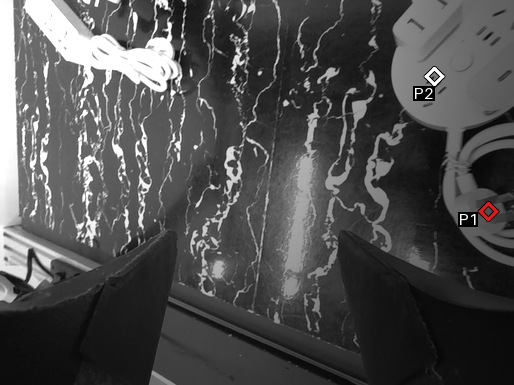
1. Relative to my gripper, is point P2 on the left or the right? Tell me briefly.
Easy: right.
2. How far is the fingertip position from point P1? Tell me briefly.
20.0 centimetres in a straight line.
